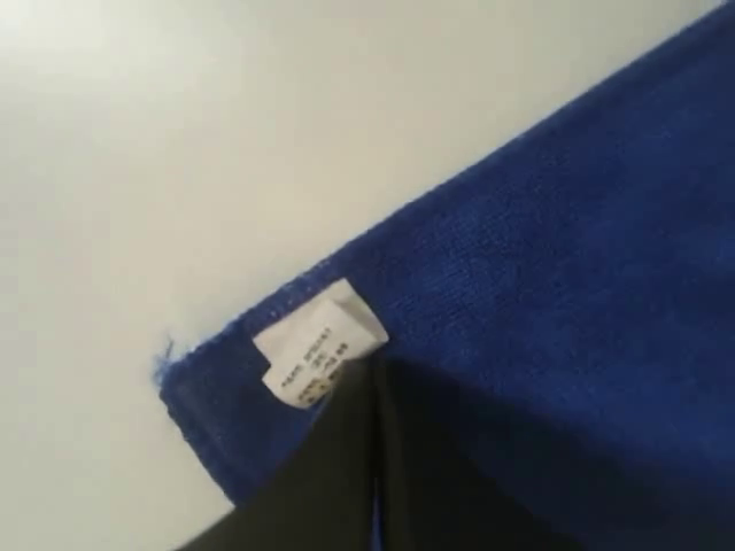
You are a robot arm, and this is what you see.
Which sits further from the lens, the surface at (281, 266) or the surface at (614, 173)? Answer in a sentence. -> That's the surface at (281, 266).
Identify whichever of the surface at (688, 60) and the surface at (288, 64) lies farther from the camera. Answer in a sentence. -> That's the surface at (288, 64).
Using depth, how far is the towel near (550, 263) from the surface at (688, 60)? Tell me briefly. -> 4.5 centimeters
Quick one: depth of the towel near (550, 263)? Tell me briefly. -> Looks like 11.3 centimeters.
At what distance from the camera does the surface at (461, 409) appear? Tell me briefly. -> 11.9 centimeters, roughly.
What's the camera's distance to the surface at (484, 95)? Answer in a sentence. -> It's roughly 11.6 centimeters from the lens.
From this vantage point, how far off is the surface at (726, 94)? Tell me briefly. -> Depth: 10.4 centimeters.
